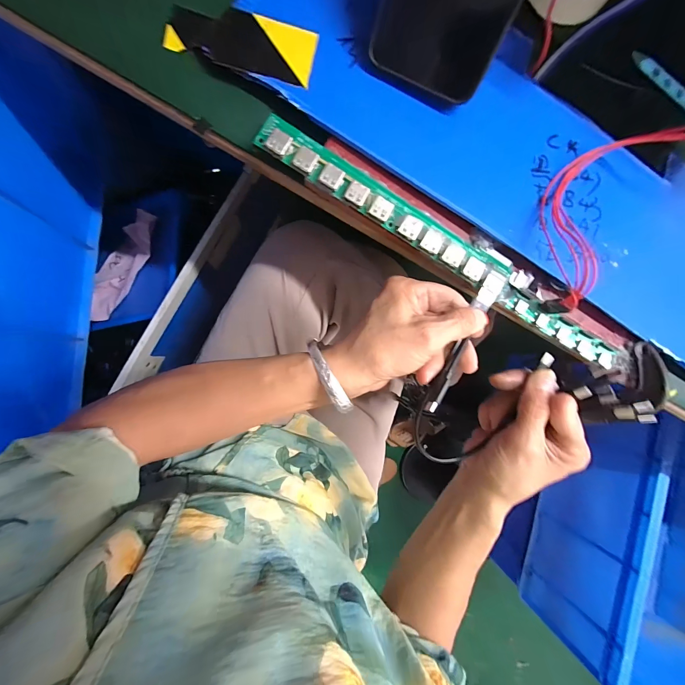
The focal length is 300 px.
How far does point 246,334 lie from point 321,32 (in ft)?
0.886

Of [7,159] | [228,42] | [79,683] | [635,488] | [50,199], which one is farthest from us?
[635,488]

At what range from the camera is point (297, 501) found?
31.5 cm

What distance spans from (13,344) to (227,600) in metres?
0.393

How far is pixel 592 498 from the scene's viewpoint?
46.4 cm

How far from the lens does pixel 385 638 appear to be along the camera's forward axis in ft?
0.775

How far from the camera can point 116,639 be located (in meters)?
0.119

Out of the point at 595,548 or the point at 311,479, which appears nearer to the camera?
the point at 311,479

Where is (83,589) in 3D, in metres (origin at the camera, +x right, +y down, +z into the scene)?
(-0.105, 0.100, 0.120)

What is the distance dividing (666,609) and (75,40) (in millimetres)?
1132

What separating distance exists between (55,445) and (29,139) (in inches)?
13.53

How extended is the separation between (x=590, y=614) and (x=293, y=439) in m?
0.501

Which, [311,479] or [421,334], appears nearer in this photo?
[421,334]

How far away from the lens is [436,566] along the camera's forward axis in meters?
0.260

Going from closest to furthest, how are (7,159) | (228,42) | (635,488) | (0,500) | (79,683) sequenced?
(79,683) < (0,500) < (228,42) < (7,159) < (635,488)

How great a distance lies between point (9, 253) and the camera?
316mm

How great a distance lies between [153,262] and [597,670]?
87.7 centimetres

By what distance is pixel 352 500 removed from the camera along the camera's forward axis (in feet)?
1.280

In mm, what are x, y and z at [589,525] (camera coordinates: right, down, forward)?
(383, 284, 460)

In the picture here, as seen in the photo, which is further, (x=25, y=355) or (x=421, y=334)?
(x=25, y=355)

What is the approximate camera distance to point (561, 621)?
0.461 meters

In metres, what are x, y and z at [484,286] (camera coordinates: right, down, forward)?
(0.102, -0.040, 0.212)

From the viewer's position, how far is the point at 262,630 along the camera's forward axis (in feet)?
0.477
